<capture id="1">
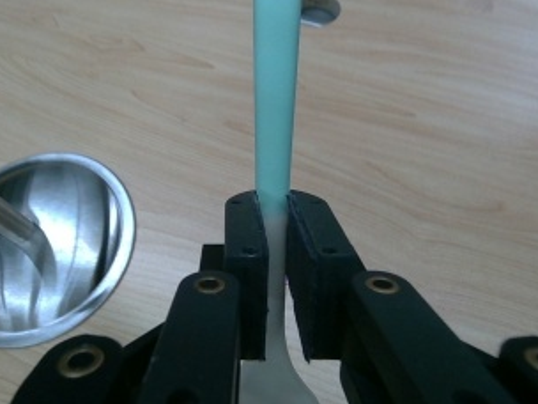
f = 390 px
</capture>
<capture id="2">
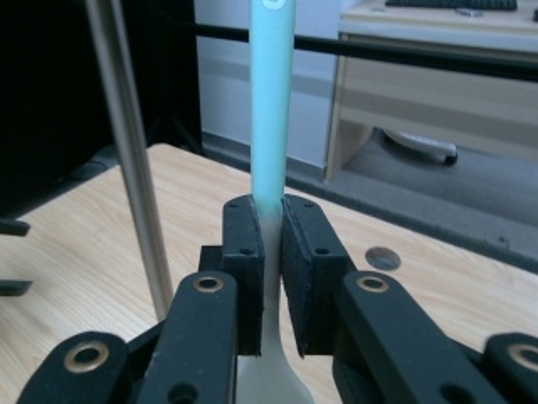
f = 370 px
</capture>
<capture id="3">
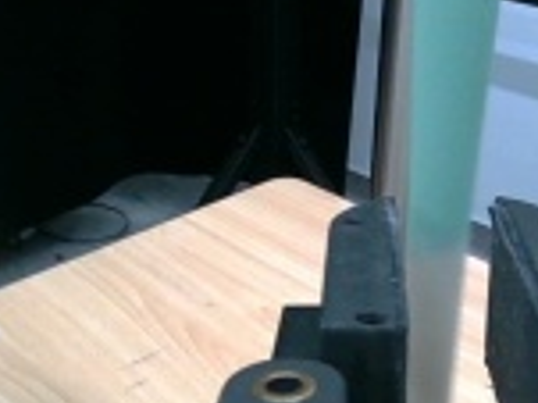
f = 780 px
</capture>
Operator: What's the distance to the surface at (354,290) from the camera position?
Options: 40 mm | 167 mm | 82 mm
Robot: 82 mm
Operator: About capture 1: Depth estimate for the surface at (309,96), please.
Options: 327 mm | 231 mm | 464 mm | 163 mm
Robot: 327 mm
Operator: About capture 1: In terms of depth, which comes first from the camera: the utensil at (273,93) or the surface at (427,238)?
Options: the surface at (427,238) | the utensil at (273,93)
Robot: the utensil at (273,93)
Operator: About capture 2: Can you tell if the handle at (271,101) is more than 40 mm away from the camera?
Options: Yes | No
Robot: Yes
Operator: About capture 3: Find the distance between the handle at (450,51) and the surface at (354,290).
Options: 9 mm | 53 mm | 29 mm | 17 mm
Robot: 29 mm
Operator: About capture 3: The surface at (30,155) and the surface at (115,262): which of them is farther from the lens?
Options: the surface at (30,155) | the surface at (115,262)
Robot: the surface at (30,155)
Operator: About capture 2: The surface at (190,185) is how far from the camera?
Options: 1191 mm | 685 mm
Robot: 685 mm
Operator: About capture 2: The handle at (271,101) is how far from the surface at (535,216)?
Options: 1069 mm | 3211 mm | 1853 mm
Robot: 1853 mm
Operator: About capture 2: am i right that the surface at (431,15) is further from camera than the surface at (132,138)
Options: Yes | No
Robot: Yes
